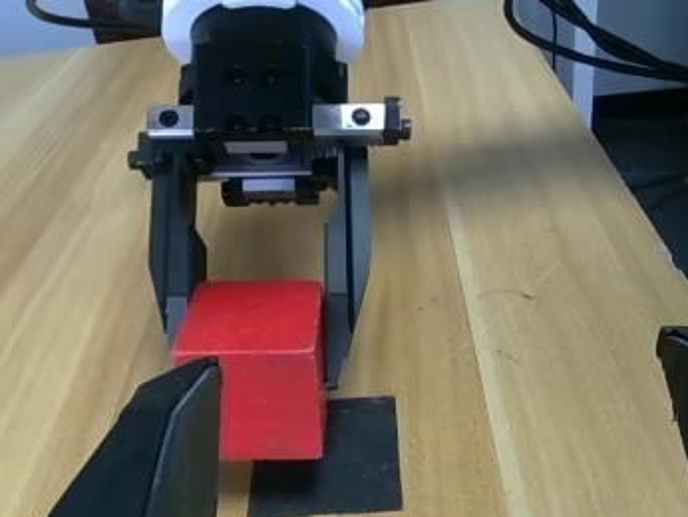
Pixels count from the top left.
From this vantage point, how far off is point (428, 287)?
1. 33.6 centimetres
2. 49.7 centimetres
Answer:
1
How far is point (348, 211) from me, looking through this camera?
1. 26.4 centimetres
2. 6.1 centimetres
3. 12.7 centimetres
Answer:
1
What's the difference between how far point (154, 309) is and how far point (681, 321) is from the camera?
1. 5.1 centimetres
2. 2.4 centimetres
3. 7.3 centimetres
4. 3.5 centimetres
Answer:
1
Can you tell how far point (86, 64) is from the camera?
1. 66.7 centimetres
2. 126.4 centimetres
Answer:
1
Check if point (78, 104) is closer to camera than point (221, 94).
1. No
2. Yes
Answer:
1
